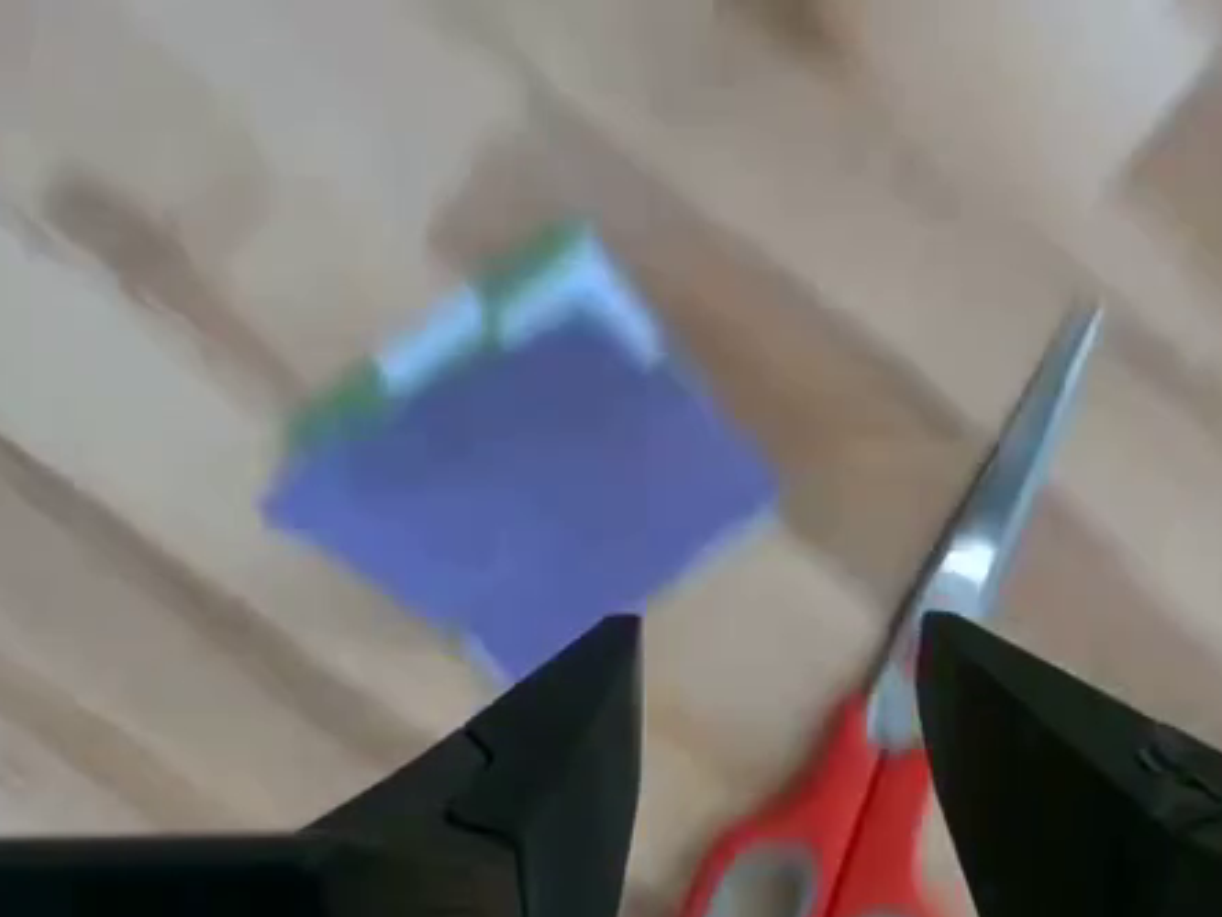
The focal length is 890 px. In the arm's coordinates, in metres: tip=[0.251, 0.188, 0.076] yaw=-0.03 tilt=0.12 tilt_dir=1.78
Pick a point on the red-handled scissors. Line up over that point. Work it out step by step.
Red-handled scissors: pixel (840, 827)
Where the gripper would land: (767, 483)
Offset right in the image ≈ 0.019 m
Offset up in the image ≈ -0.083 m
Image right, in the arm's axes = (cos(yaw), sin(yaw)) = (cos(-0.03), sin(-0.03)) = (1.000, -0.030)
Image up, in the arm's axes = (-sin(yaw), cos(yaw)) = (0.030, 1.000)
Move = offset right * image right + offset up * image up = 0.019 * (1.000, -0.030) + (-0.083) * (0.030, 1.000) = (0.017, -0.084) m
Target = tip + move = (0.251, 0.188) + (0.017, -0.084) = (0.268, 0.104) m
Length of the move = sqrt(0.017^2 + (-0.084)^2) = 0.086 m
Lined up before the move (within 0.02 m)? 0.086 >= 0.02, so no
